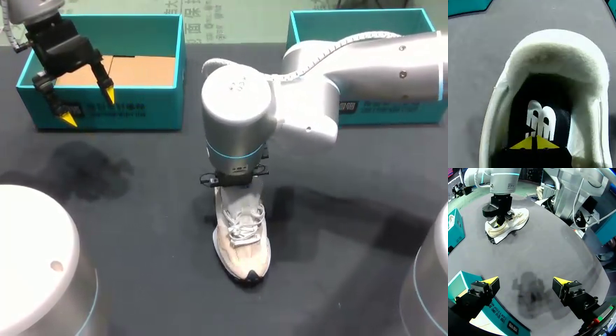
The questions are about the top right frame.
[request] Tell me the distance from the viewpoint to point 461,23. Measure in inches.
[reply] Estimated at 7.8 in.
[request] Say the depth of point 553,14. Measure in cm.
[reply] Close to 20.2 cm.
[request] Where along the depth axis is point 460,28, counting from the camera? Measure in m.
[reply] Somewhere near 0.193 m.
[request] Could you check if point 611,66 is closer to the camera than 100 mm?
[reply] No
